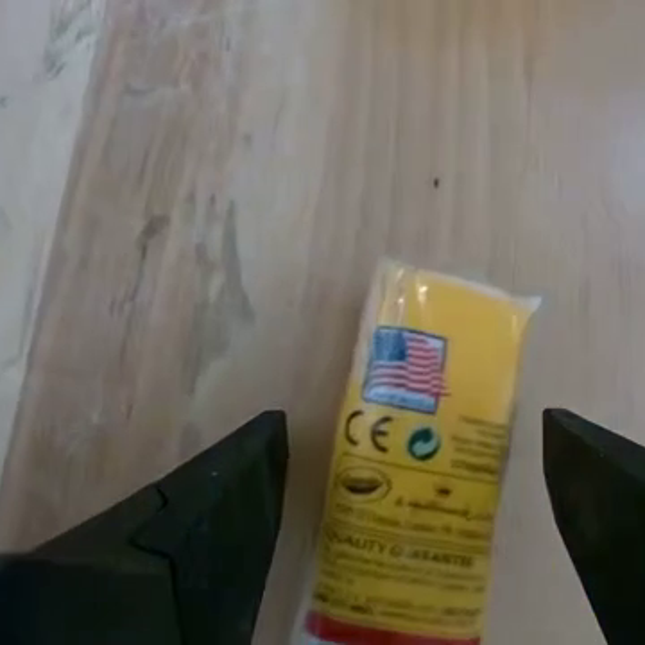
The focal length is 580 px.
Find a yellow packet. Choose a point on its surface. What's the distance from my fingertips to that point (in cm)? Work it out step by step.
Where the fingertips would meet: at (409, 432), depth ≈ 11.0 cm
Yellow packet: at (438, 421), depth ≈ 10.1 cm
Ahead = object depth - fingertip depth = 10.1 - 11.0 = -0.9 cm
Right of the fingertips ≈ 0.4 cm
Down from the fingertips ≈ -0.3 cm
Distance = √(ahead² + right² + down²) = √((-0.9)² + 0.4² + (-0.3)²) = 1.0 cm
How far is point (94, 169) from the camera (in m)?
0.12
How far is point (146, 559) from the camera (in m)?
0.06
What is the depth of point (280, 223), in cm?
13.0
